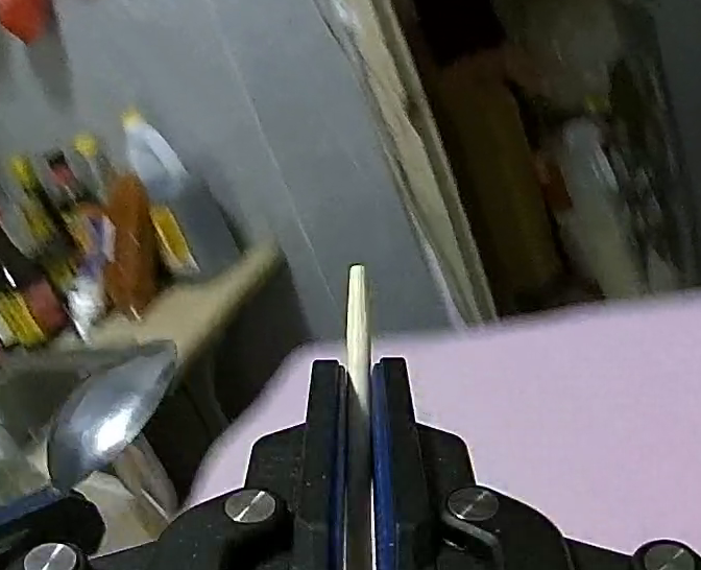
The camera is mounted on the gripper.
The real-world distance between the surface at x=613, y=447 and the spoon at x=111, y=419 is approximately 0.305 meters.
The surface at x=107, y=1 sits 0.808 meters from the camera.
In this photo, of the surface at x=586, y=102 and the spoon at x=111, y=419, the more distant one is the surface at x=586, y=102.
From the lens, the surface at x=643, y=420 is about 0.371 meters away.
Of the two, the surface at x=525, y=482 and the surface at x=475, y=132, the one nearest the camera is the surface at x=525, y=482.
